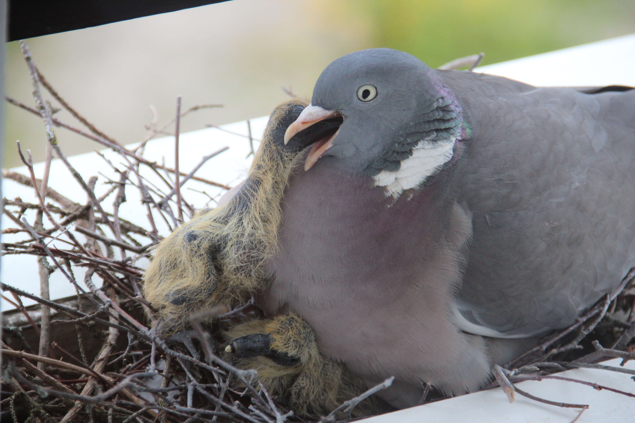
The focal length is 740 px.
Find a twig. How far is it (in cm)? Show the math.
Pixel: (52, 134)
Edges: (20, 42), (113, 231)
Apparent span = √((113 - 20)² + (231 - 42)²) = 211 px
Real span ≈ 9.5 cm
Distance from the camera = focal length × real span / apparent span = 740 × 9.5 / 211 = 33.3 cm
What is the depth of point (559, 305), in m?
0.318
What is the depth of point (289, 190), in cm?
31.7
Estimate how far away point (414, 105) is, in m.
0.292
